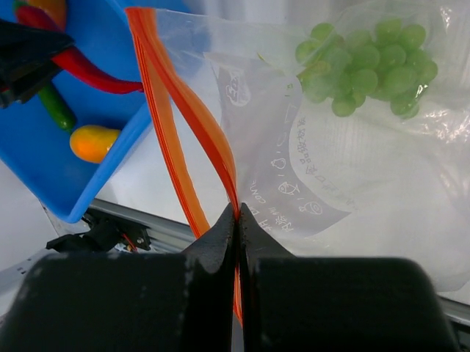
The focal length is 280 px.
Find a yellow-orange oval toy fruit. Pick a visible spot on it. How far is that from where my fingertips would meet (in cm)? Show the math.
Where the fingertips would meet: at (229, 203), depth ≈ 14.9 cm
Yellow-orange oval toy fruit: at (92, 141), depth ≈ 41.7 cm
Ahead = object depth - fingertip depth = 41.7 - 14.9 = 26.8 cm
Right of the fingertips ≈ -20.7 cm
Down from the fingertips ≈ -6.3 cm
Straight-line distance = √(ahead² + right² + down²) = √(26.8² + (-20.7)² + (-6.3)²) = 34.4 cm
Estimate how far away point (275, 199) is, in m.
0.379
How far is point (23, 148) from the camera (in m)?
0.443
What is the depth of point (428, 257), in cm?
34.9
